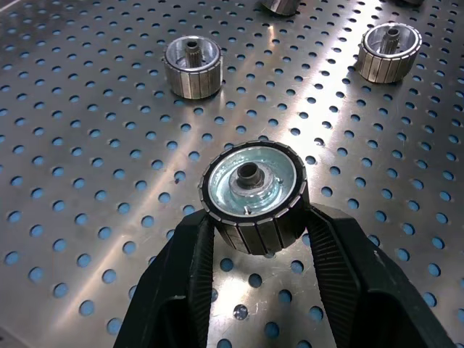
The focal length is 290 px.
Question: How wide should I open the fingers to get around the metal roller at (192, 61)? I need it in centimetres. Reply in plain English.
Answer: It measures about 3.5 centimetres.

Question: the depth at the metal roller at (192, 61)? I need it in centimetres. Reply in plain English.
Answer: The depth is 18.0 centimetres.

